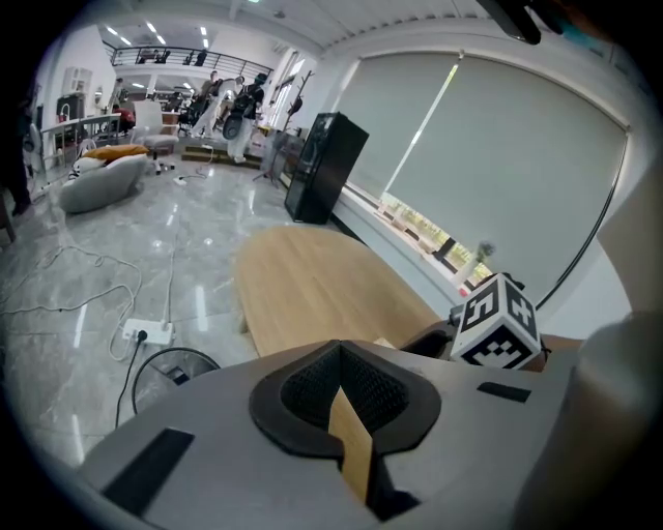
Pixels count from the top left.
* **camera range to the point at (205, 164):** 1.78 metres
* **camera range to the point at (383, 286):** 0.45 metres
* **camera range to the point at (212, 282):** 0.66 metres
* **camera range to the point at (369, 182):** 1.68 metres
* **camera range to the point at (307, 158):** 1.28 metres
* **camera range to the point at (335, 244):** 0.51 metres
